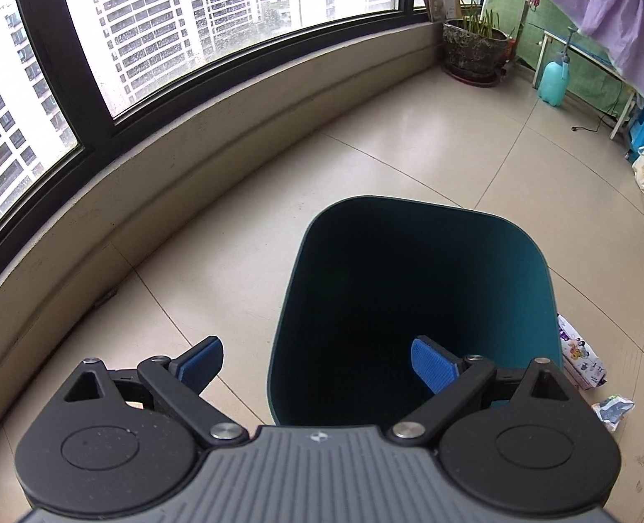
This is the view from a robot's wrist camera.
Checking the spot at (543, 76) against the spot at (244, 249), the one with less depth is the spot at (244, 249).
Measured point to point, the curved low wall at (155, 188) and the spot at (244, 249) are 234 mm apart.
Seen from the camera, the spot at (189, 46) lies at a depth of 551 mm.
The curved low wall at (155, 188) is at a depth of 586 mm.
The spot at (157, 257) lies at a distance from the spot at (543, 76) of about 1814 mm.
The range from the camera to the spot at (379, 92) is 1045 mm.
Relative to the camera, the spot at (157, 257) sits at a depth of 620 mm.
